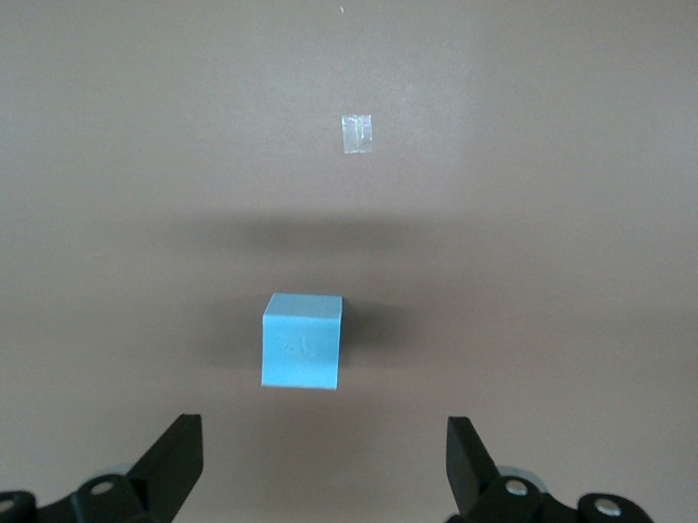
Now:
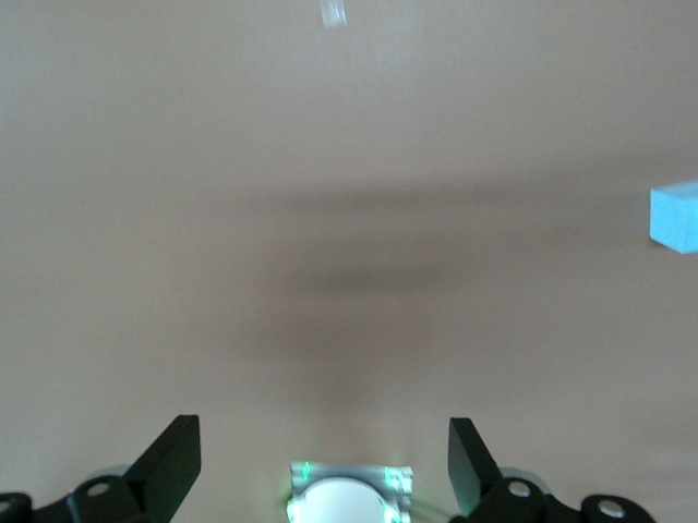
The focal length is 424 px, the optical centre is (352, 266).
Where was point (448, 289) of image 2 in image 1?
hidden
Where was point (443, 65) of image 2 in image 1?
[489, 216]
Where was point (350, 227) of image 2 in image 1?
[356, 398]
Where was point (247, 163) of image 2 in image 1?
[225, 316]
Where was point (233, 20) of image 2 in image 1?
[224, 141]
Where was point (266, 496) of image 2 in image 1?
out of view
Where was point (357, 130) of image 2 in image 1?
[375, 283]
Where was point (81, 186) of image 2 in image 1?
out of view
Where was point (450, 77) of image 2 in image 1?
[497, 230]
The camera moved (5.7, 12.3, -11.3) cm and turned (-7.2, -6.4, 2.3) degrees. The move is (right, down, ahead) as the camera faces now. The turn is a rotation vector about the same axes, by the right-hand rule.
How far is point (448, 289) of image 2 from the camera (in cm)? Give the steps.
In image 1: hidden, so can't triangulate
Estimated depth ~ 55.2 cm
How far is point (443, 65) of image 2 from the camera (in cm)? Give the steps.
In image 1: (489, 216)
Lens distortion: small
Corrected for the turn = (489, 216) rotated by (7.2, 6.4, -2.3) degrees = (544, 150)
Parallax in x = 544 - 443 = 101 px
Pixels from centre = 544 - 352 = 192 px
Depth = (focal length * move right - pixels from centre * move ahead) / parallax = (424 * 5.7 - 192 * (-11.3)) / 101 = (2416.8 - (-2169.6)) / 101 = 4586.4 / 101 = 45.4 cm
